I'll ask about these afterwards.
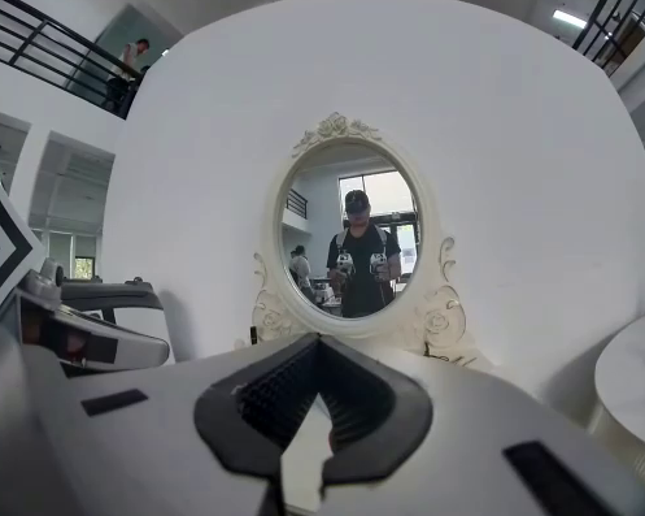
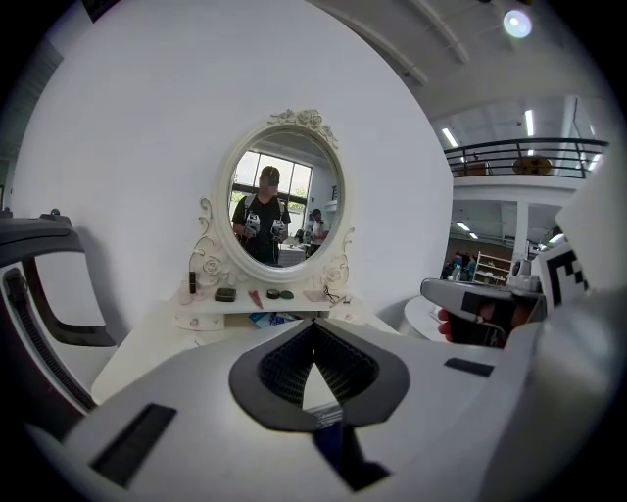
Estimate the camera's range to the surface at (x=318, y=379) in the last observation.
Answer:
31.0 cm.
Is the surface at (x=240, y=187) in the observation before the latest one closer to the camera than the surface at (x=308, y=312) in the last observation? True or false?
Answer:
False.
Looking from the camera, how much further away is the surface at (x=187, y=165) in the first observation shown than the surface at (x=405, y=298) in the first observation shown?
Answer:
22.1 cm.
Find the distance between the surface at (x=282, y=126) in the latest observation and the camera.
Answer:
45.8 cm.
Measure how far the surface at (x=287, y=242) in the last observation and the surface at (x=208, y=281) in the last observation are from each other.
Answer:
33.3 cm.
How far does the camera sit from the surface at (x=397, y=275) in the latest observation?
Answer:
89.3 cm.
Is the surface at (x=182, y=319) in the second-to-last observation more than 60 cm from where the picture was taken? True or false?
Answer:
True.
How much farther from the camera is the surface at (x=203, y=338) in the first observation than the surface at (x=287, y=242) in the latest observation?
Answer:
14.1 cm.
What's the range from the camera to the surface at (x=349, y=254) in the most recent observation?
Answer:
68.6 cm.
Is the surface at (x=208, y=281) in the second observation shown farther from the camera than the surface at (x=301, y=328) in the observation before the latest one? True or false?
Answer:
False.
